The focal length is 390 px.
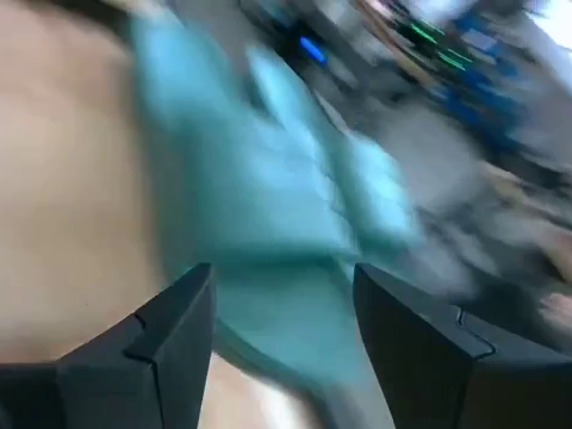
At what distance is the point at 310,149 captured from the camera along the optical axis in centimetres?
21.5

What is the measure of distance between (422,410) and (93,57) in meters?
0.262

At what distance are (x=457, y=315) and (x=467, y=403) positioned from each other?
2.0cm

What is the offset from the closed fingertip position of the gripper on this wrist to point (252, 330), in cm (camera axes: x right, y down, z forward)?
(-1.9, 3.7, 7.1)

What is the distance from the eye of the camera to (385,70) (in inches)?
134.18

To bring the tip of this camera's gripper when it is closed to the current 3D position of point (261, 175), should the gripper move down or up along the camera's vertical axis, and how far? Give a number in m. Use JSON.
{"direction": "up", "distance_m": 0.036}

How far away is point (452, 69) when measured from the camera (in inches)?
136.03

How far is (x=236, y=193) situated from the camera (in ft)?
0.561

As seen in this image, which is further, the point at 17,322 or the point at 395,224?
the point at 395,224

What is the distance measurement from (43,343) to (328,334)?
0.130 meters

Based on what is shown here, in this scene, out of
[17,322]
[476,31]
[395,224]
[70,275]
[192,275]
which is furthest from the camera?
[476,31]

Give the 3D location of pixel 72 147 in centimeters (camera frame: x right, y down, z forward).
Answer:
(-10.8, -3.4, 18.7)

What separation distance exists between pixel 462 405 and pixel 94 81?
0.804 feet

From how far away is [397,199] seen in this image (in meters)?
0.289

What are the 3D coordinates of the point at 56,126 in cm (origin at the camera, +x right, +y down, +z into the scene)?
(-11.7, -4.5, 18.8)

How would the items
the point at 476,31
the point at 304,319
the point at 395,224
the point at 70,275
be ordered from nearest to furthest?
the point at 70,275 < the point at 304,319 < the point at 395,224 < the point at 476,31

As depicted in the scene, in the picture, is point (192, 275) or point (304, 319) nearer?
point (192, 275)

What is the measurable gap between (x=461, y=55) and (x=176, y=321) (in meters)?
3.932

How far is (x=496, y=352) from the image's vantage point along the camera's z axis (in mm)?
65

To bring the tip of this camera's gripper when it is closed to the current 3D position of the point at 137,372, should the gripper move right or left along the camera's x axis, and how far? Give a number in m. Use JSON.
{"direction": "left", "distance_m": 0.022}

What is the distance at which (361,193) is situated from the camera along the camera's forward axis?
0.257 m

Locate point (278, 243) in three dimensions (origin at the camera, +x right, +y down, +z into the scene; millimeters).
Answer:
(-4, 13, 171)

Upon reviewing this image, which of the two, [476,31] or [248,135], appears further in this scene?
[476,31]

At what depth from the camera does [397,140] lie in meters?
3.523

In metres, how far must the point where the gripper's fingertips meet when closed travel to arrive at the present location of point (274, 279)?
0.079

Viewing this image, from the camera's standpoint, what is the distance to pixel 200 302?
0.081m

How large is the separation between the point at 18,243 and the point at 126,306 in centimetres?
4.9
